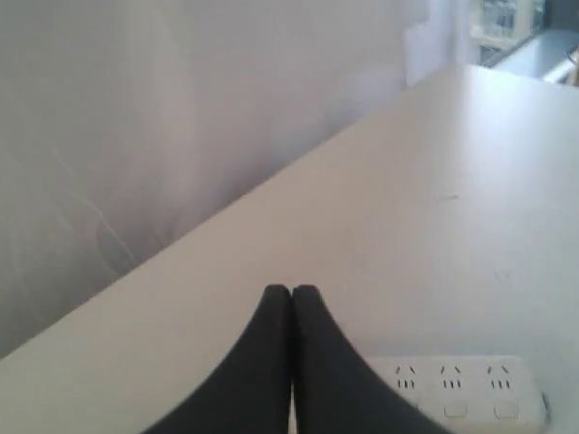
What's the 3D distance point [141, 428] to the power strip at [478, 407]? Tell me briefly.
Answer: The 3D distance between point [141, 428] and the power strip at [478, 407] comes to 13.8 inches.
distance from camera to the power strip at [478, 407]? Tell me briefly.
Answer: In this image, the depth of the power strip at [478, 407] is roughly 16.8 inches.
Which is nearer to us in this shot, point [493, 257] or point [296, 245]? Tell me briefly.
Answer: Of point [296, 245] and point [493, 257], the one nearer the lens is point [493, 257].
Estimate the camera's range to point [378, 199]. Tell me briefly.
Answer: Point [378, 199] sits 28.4 inches from the camera.
How far is it from point [493, 257] over to point [37, 230]? Tell me briefly.
Answer: The real-world distance between point [493, 257] and point [37, 230] is approximately 23.7 inches.
Which is further into the scene, point [504, 122] or point [411, 239]? Tell me briefly.
Answer: Between point [504, 122] and point [411, 239], the one lying at greater depth is point [504, 122].
Which of point [37, 230] and point [141, 428] is at the greater distance from the camera? Tell me briefly.
Answer: Of point [37, 230] and point [141, 428], the camera is farther from point [37, 230].
how far point [378, 199] from point [411, 239]
Tell me briefly.
Answer: Taking depth into account, point [378, 199] and point [411, 239] are 4.0 inches apart.
